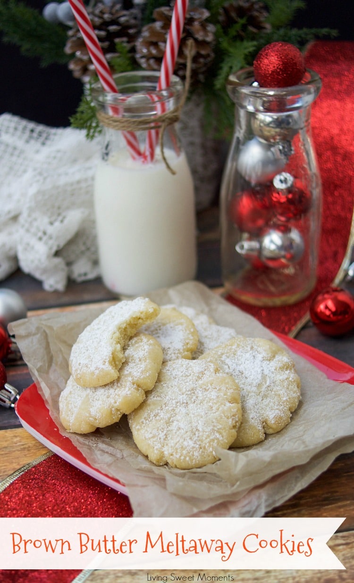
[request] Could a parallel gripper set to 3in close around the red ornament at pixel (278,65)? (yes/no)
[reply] Yes
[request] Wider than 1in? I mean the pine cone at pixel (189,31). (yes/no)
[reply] Yes
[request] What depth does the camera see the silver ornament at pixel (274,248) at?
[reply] Approx. 21.7in
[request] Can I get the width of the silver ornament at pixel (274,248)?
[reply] Approx. 1.0in
